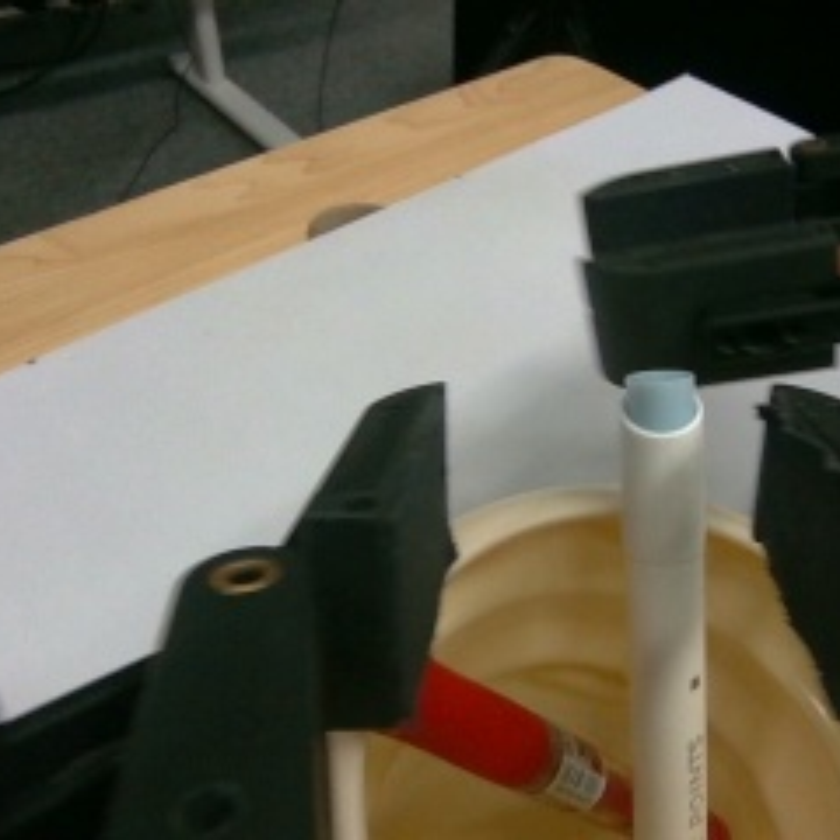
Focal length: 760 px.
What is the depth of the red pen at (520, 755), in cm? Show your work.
True span ≈ 1.1 cm
Endpoints: (505, 786), (541, 714)
Span in the image = √((541 - 505)² + (786 - 714)²) = 80 px
Depth = focal length · true span / span in the image = 760 · 1.1 / 80 = 10.5 cm
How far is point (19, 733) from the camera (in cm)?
6.1
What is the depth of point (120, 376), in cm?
25.7
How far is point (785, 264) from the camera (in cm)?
11.6
